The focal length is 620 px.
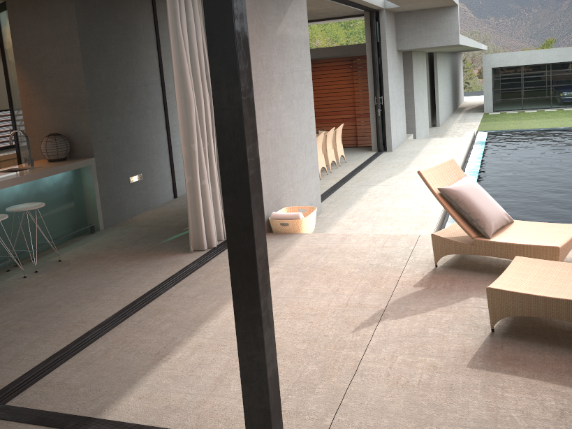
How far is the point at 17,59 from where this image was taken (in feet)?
24.4

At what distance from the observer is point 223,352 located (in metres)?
4.01

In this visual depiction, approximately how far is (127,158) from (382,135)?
790 centimetres

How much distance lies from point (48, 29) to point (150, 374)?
5.08 metres

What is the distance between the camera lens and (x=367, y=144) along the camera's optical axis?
62.8 ft

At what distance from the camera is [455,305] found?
14.7 ft

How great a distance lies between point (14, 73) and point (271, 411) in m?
7.03

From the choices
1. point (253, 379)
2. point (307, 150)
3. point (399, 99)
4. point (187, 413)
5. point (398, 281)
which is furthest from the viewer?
point (399, 99)

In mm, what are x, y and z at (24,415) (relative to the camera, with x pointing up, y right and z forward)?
(-1088, -1423, 3388)

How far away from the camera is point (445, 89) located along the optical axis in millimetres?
27342

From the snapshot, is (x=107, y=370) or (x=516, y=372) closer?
(x=516, y=372)

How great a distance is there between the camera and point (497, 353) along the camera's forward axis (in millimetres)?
3731

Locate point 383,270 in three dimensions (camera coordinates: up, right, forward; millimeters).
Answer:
(-471, 829, 5350)

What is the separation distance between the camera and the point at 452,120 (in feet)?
89.3

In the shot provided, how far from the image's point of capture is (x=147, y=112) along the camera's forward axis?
27.9 feet

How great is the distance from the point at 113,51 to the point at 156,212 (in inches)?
86.5

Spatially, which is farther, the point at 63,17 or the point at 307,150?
the point at 307,150

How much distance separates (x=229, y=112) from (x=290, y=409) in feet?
5.63

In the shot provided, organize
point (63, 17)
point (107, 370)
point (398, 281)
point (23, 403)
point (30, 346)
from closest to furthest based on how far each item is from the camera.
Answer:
point (23, 403) → point (107, 370) → point (30, 346) → point (398, 281) → point (63, 17)

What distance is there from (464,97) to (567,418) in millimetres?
41932

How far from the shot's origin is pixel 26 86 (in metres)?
7.49

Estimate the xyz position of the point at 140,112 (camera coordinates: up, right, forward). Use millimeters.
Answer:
(1400, -1998, 8322)

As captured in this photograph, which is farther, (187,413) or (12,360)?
(12,360)
